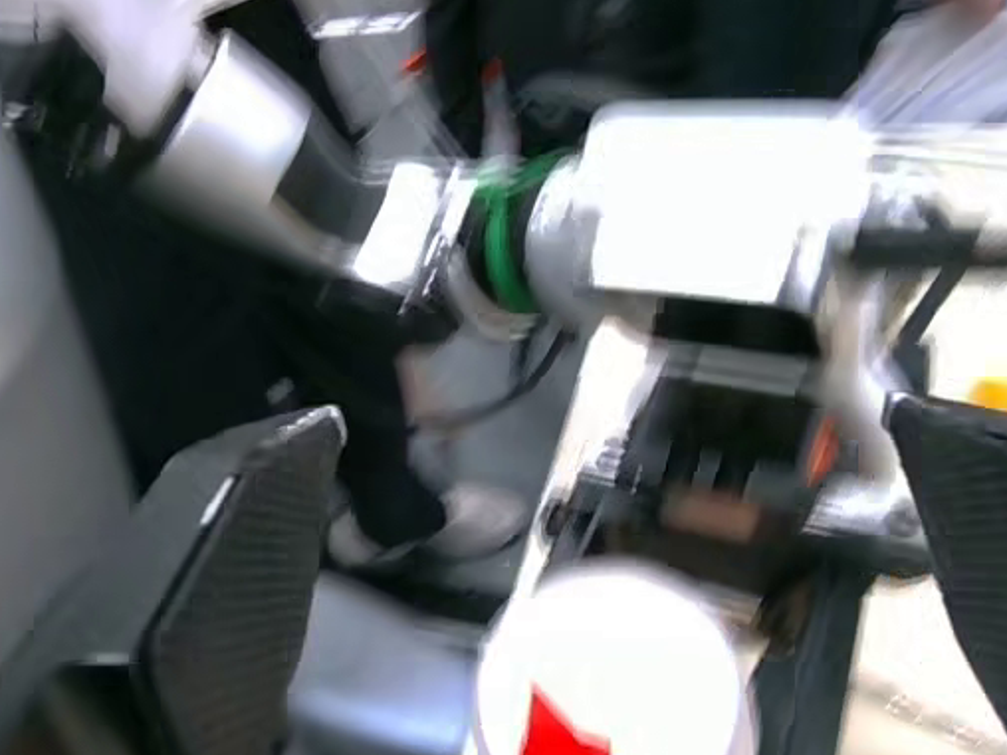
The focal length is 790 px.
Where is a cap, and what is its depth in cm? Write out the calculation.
Position in the image: (615, 726)
Edges: (476, 705), (754, 705)
Apparent size = 754 - 476 = 278 px
Physical size: about 3.9 cm
Depth = focal length * physical size / apparent size = 790 * 3.9 / 278 = 11.1 cm
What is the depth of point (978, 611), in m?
0.081
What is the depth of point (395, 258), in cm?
31.3
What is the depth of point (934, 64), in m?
0.940
